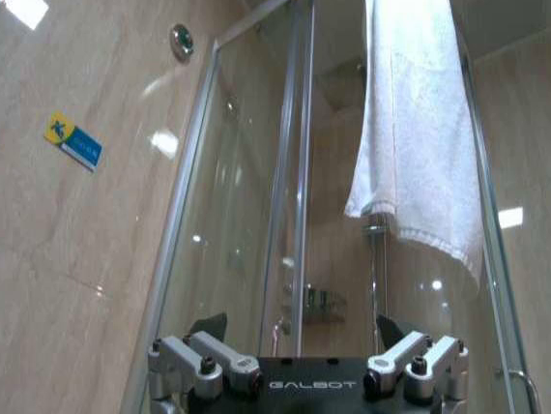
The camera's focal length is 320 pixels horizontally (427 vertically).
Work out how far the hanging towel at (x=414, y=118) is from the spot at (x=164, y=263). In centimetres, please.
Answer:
72.0
